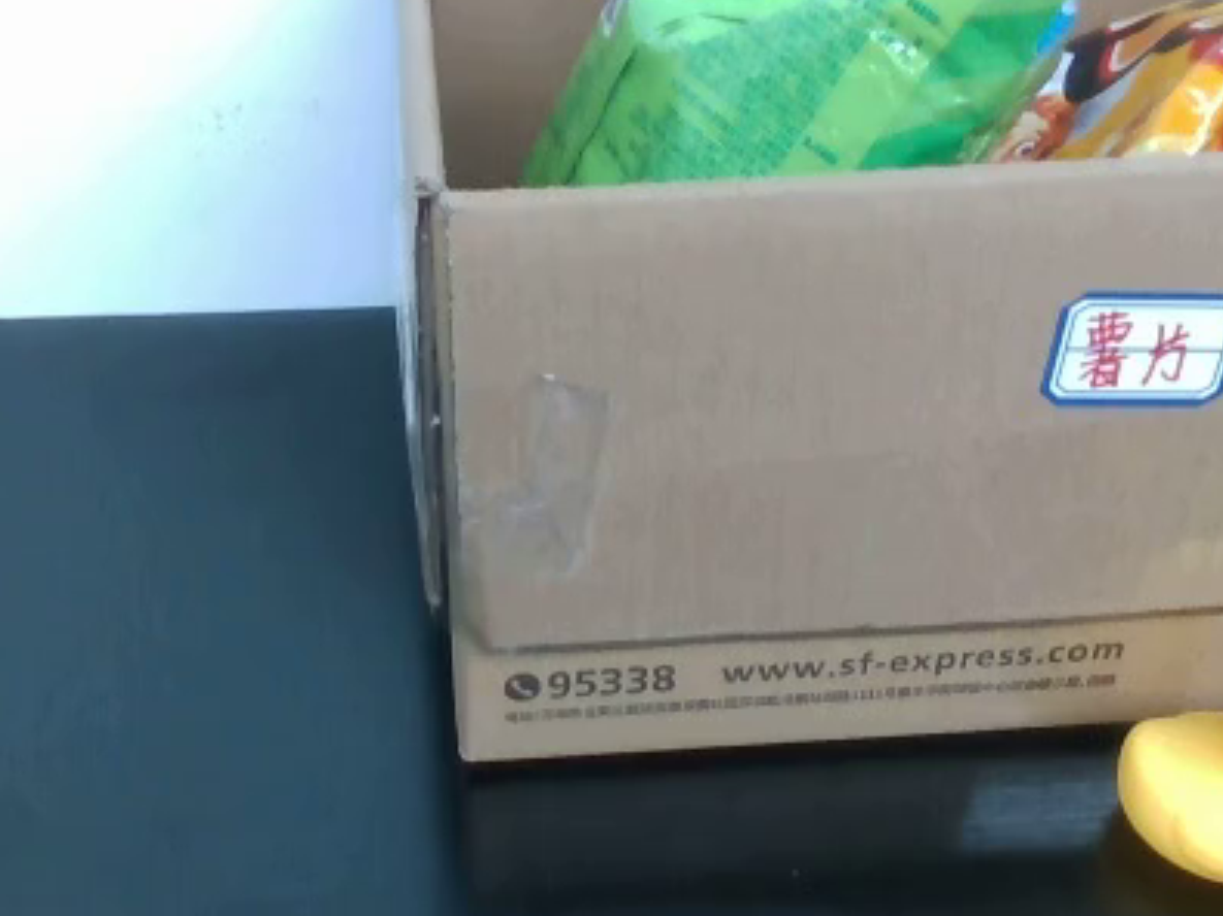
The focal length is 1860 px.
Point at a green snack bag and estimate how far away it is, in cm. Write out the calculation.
Pixel: (831, 26)
Edge pixels: (595, 36), (1071, 13)
Size in pixels = √((1071 - 595)² + (36 - 13)²) = 477 px
Physical size ≈ 11.0 cm
Depth = focal length × physical size / size in pixels = 1860 × 11.0 / 477 = 42.9 cm
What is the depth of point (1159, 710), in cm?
44.9
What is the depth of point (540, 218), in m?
0.352
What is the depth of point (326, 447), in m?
0.551
